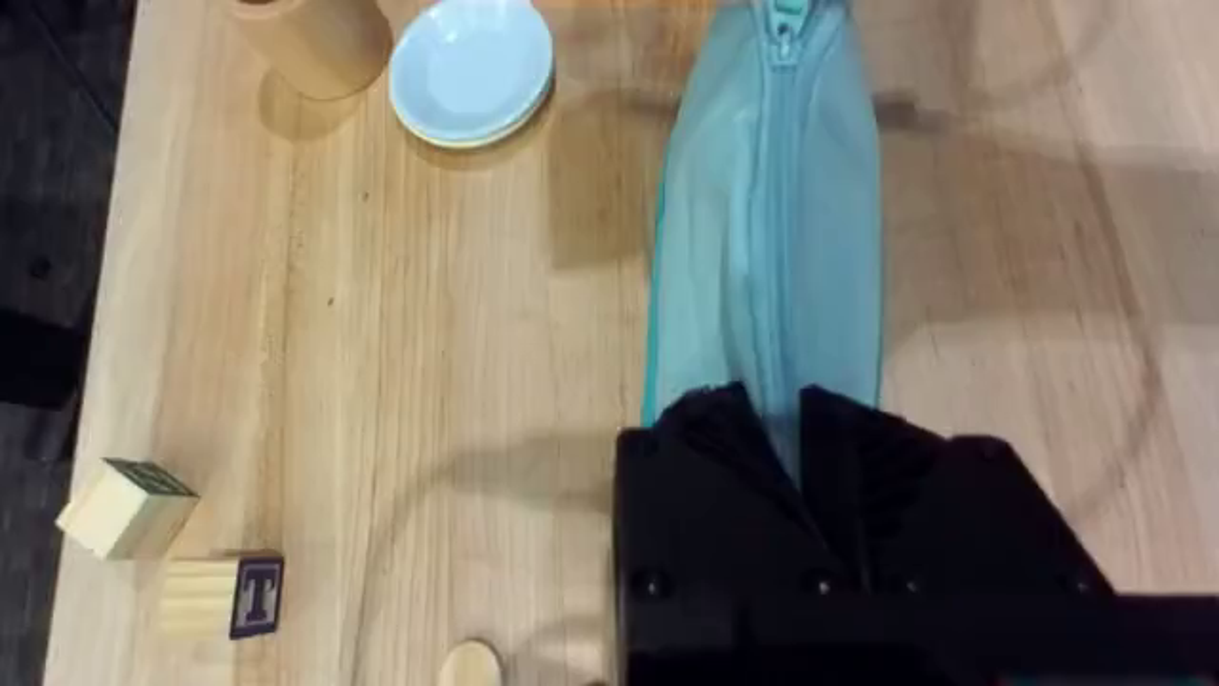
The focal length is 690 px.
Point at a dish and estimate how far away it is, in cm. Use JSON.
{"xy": [471, 71], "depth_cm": 32.6}
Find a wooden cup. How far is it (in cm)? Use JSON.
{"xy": [315, 40], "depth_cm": 31.0}
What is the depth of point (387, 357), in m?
0.304
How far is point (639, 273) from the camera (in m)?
0.296
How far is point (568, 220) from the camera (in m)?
0.308
